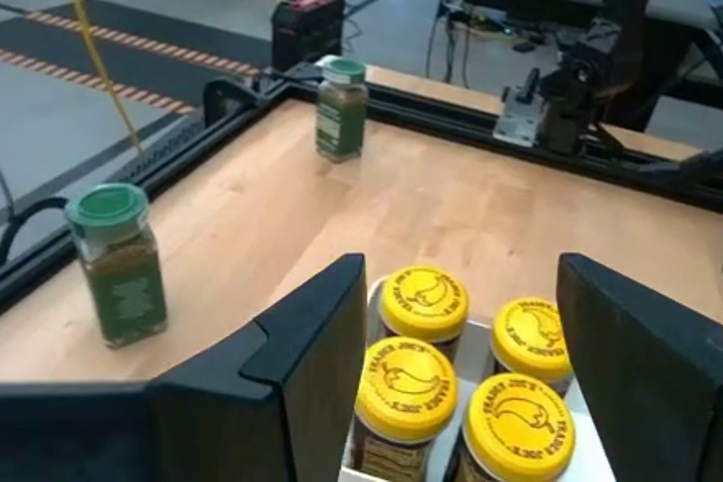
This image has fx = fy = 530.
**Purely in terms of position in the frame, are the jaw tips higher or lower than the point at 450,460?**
higher

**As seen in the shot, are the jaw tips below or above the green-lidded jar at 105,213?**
below

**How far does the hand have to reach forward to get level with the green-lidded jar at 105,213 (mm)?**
about 197 mm

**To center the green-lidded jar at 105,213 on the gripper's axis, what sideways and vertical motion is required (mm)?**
194 mm left; 65 mm down

